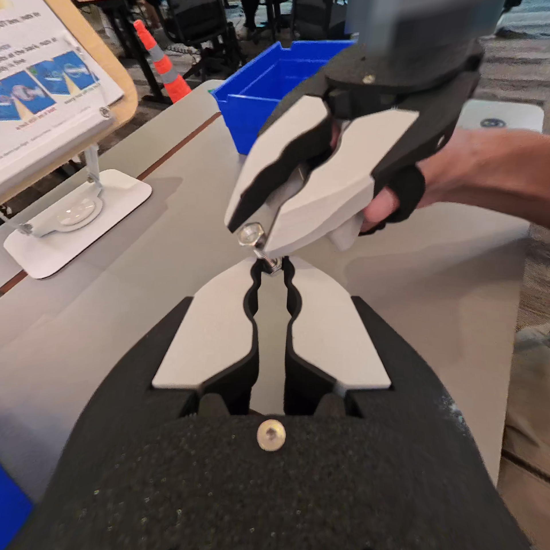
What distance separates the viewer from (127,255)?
1.115 feet

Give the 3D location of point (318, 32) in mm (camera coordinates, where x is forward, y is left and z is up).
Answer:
(1636, -306, 1721)

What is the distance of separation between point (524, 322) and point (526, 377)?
2.880 ft

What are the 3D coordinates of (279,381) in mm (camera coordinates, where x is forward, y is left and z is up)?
(222, -5, -103)

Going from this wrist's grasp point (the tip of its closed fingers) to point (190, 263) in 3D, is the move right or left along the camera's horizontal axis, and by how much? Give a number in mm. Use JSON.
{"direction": "left", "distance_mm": 114}

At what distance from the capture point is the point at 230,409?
0.215 meters

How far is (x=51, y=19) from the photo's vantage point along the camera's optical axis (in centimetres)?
27.1

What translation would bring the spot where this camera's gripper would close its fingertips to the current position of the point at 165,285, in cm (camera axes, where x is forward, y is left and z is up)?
(15.9, 14.2, -2.3)

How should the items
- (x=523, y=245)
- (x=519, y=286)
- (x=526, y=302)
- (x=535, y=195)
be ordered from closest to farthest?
(x=535, y=195) < (x=519, y=286) < (x=523, y=245) < (x=526, y=302)

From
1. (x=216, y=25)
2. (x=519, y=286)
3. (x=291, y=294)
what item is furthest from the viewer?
(x=216, y=25)

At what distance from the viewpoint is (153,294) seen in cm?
29.7

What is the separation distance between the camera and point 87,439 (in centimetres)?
5.2

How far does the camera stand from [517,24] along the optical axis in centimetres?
221.2

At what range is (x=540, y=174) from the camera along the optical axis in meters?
0.171

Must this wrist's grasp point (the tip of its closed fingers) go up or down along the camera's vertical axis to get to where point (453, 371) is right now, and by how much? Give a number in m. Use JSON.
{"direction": "down", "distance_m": 0.096}

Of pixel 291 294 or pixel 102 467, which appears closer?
pixel 102 467

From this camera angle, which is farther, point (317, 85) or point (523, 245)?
point (523, 245)

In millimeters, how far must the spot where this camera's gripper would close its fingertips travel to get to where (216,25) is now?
3088

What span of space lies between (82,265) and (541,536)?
598 mm

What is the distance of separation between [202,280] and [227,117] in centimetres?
27.7

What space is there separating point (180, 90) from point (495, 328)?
2087 millimetres

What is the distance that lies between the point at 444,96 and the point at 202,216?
321 mm

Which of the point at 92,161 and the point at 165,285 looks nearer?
the point at 165,285

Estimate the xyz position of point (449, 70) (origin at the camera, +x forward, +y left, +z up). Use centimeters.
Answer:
(10.3, -7.8, 9.2)

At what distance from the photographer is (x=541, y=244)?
1033mm

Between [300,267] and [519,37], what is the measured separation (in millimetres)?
3639

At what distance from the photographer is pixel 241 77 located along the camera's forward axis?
1.280 feet
